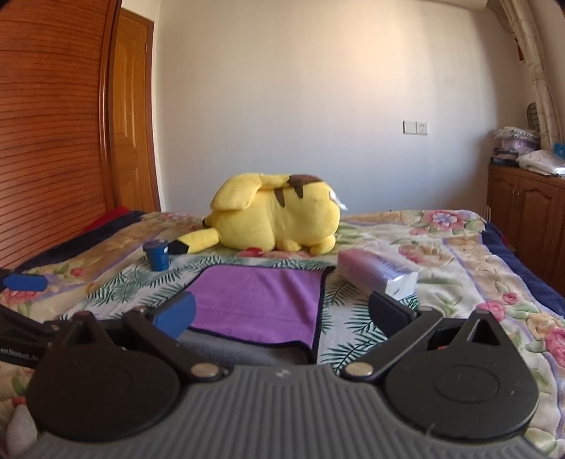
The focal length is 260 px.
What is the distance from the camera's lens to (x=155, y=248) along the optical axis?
1.904 feet

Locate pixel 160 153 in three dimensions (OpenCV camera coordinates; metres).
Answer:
(-0.987, -0.621, 1.907)

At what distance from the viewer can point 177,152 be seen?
1876 millimetres

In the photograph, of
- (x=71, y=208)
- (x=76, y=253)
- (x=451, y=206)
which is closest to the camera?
(x=76, y=253)

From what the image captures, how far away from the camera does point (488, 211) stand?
53.61 inches

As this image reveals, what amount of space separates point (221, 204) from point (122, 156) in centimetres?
133.1

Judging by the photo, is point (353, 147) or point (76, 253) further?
point (353, 147)

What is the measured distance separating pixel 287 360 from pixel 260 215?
19.17 inches

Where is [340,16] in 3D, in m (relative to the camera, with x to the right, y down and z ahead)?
(0.391, -1.446, 1.308)

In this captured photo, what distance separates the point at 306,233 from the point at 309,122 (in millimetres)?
1138

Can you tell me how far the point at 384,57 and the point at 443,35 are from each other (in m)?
0.518

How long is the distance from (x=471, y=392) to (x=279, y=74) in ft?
6.065

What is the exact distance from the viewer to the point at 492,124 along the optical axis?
127.0cm

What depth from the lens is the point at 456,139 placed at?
1390 millimetres

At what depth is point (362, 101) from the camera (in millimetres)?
1484

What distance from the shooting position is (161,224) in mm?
956

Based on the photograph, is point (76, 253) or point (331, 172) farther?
point (331, 172)

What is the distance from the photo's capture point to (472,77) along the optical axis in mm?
1212

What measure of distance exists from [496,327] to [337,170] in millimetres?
1680

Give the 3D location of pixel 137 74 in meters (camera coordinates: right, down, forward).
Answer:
(-1.128, -1.203, 1.541)

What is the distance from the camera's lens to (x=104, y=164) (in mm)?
876

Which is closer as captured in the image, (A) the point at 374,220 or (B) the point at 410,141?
(A) the point at 374,220

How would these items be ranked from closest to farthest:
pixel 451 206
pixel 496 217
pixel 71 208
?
pixel 71 208
pixel 496 217
pixel 451 206
